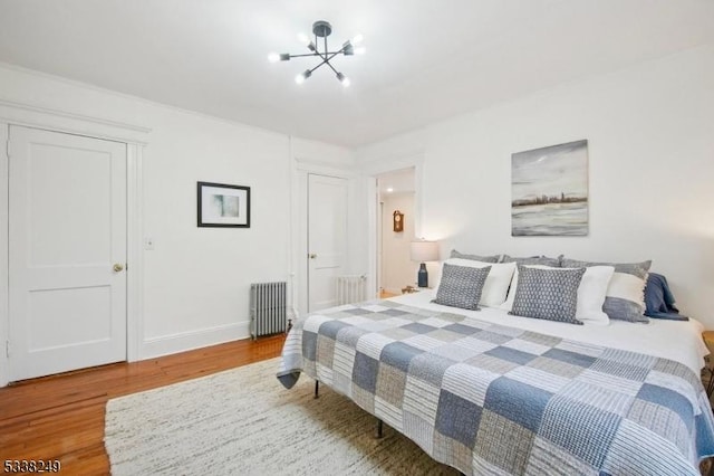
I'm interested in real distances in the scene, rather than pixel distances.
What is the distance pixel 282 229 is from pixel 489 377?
3.32 m

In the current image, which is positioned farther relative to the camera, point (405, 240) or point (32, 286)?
point (405, 240)

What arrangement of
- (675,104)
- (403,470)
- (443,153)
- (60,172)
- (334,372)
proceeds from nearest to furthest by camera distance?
(403,470) → (334,372) → (675,104) → (60,172) → (443,153)

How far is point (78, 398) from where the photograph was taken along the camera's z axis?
2389mm

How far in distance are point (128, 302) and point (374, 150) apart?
3.43 m

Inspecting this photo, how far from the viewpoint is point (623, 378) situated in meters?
1.28

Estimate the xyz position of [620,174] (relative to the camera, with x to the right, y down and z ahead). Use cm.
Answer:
(208, -50, 254)

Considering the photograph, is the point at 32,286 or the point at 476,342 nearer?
the point at 476,342

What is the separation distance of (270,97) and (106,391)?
2.83 metres

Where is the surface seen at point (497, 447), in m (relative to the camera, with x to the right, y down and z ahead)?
(0.51, 0.76, 1.17)

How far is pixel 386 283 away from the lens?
23.5 ft

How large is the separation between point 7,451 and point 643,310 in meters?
3.86

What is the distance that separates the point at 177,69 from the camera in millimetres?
2582

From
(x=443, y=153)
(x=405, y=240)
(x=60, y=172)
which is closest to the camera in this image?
(x=60, y=172)

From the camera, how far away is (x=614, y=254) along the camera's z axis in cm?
256

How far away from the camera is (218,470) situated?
163cm

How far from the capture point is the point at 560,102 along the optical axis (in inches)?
111

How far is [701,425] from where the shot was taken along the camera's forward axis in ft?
3.95

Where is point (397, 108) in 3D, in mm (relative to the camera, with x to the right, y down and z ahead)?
(426, -1347, 3367)

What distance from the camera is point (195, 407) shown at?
224cm

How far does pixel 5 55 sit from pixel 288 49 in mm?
2129

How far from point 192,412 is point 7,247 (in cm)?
206

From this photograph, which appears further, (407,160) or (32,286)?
(407,160)
